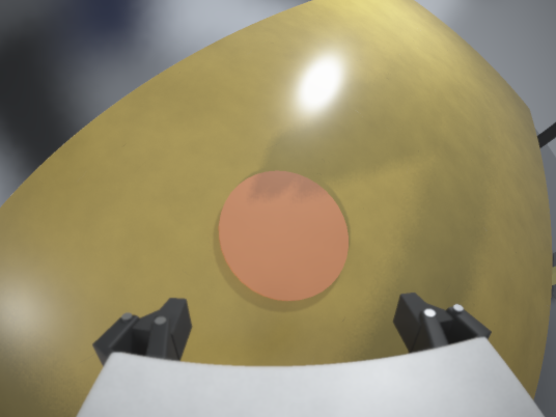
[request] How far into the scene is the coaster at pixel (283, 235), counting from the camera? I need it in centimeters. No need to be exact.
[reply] 21
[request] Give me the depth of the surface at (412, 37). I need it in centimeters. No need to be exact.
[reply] 47
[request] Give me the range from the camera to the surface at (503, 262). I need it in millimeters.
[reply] 289
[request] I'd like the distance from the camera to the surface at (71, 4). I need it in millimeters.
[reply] 1349
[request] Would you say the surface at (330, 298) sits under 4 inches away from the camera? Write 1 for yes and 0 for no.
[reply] 0
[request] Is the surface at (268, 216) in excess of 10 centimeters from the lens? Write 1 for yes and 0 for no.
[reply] 1
